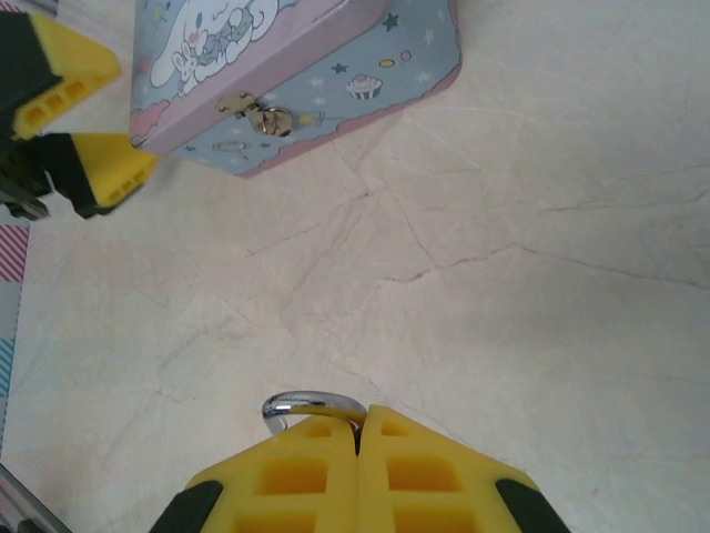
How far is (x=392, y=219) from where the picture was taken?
216mm

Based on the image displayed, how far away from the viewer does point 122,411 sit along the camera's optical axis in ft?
1.237

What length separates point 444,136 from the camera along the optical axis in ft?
0.664

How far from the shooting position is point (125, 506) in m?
0.354

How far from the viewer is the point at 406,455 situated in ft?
0.234

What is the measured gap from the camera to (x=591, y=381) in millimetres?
152

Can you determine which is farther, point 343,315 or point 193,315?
point 193,315

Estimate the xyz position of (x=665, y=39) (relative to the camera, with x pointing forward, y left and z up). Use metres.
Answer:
(0.150, -0.109, 0.079)

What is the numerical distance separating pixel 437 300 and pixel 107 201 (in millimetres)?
252

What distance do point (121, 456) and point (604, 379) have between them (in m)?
0.378

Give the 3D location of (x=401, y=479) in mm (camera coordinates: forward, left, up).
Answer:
(73, -9, -36)

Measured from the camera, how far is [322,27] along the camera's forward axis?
160 mm

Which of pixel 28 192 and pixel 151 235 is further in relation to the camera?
pixel 151 235

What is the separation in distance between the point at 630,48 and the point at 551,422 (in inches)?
5.48

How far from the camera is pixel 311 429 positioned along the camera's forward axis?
8.1 cm

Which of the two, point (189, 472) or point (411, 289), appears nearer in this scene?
point (411, 289)

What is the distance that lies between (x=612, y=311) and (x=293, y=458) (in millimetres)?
129

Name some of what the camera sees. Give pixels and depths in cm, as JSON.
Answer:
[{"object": "padlock", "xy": [292, 405], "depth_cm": 8.4}, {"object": "small brass-coloured clasp", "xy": [256, 113], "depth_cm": 21.0}]
